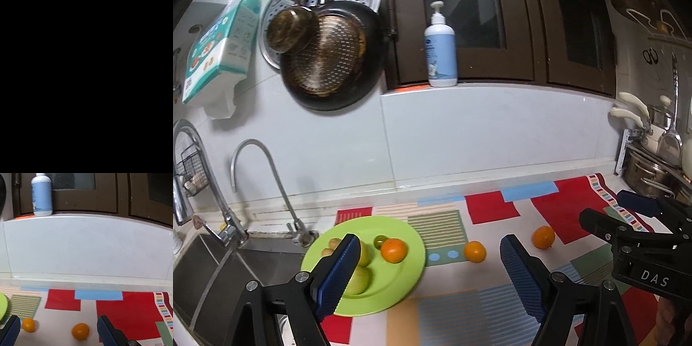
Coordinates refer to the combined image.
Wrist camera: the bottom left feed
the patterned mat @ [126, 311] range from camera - 34.8 cm
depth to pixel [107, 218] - 36.5 cm
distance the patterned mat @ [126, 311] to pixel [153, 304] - 11.8 cm
